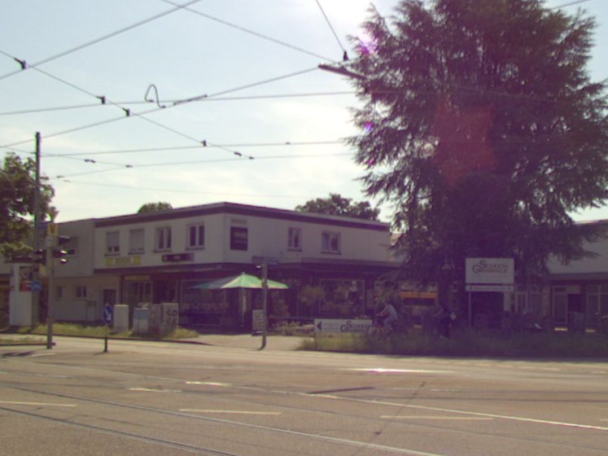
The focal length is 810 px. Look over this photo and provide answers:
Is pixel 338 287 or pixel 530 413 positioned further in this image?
pixel 338 287

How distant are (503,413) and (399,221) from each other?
111 feet

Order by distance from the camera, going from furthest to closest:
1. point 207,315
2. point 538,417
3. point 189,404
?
point 207,315
point 189,404
point 538,417

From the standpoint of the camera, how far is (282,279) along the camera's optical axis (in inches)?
1824

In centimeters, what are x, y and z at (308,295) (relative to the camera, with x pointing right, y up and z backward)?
(26, -331, -4054)

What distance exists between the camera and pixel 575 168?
3622 cm

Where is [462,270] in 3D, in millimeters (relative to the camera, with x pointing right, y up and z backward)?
(8298, -2171, -41753)

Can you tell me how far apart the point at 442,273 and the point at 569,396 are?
28.9 m

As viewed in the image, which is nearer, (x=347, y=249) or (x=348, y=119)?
(x=348, y=119)

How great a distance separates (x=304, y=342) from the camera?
116 ft

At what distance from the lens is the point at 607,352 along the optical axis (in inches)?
1135

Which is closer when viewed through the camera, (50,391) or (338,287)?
(50,391)

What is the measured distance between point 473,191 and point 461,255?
4.35m

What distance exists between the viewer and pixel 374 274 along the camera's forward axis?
153ft

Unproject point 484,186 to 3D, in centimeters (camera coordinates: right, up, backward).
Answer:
(866, 192, -3842)

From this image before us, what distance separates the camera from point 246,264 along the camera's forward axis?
4627 cm

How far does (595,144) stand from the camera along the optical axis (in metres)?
39.6

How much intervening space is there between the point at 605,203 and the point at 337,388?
2725 cm

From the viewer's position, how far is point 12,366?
21.5 meters

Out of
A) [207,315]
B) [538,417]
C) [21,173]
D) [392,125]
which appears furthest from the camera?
[21,173]

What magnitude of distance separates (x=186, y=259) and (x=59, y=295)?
20.0 m

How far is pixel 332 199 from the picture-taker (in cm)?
6939

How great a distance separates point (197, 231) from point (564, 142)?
21616mm
